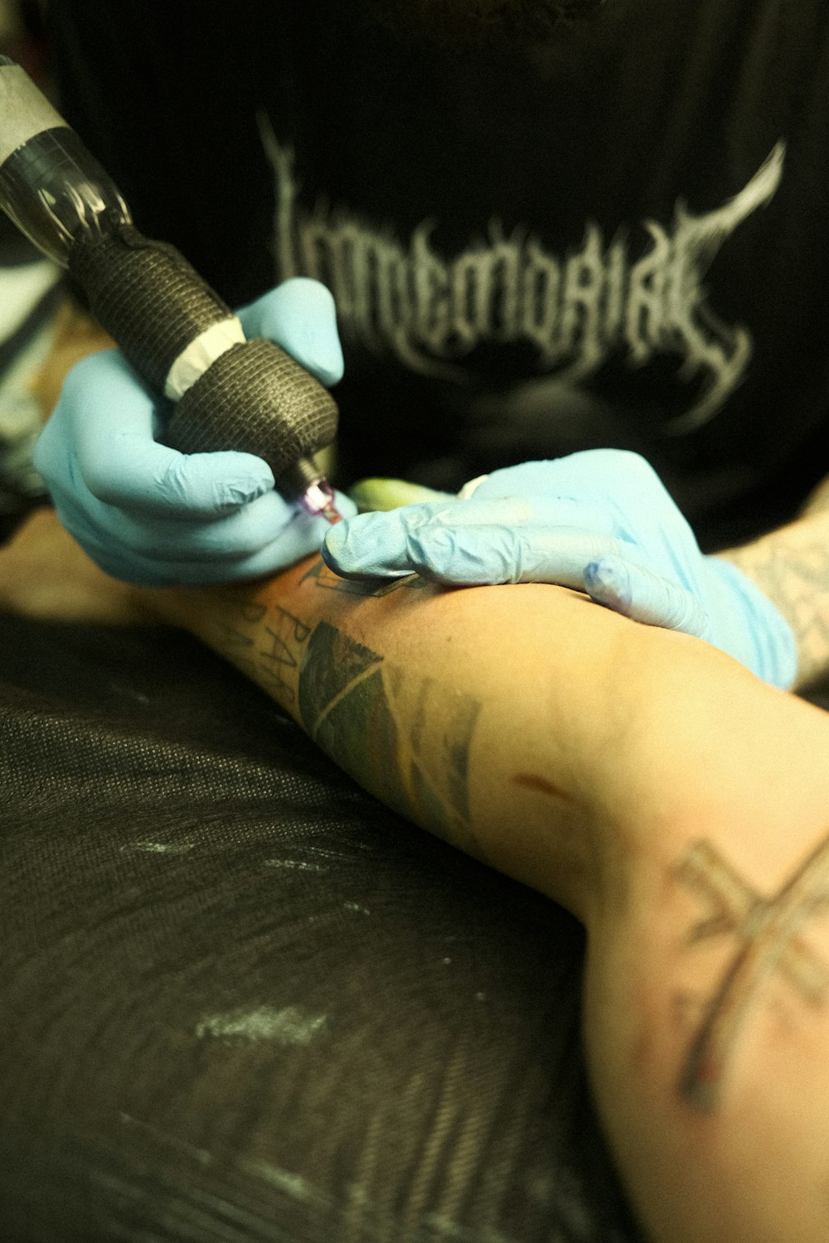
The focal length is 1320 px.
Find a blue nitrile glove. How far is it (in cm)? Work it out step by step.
Position in the image: (577, 549)
Endpoints: (335, 527), (789, 628)
Size in pixels = √((789 − 335)² + (628 − 527)²) = 465 px
Real size ≈ 18.0 cm
Distance from the camera = focal length × real size / size in pixels = 1320 × 18.0 / 465 = 51.1 cm
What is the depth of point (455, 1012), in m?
0.42
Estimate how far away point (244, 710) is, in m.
0.57
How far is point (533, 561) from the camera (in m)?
0.48
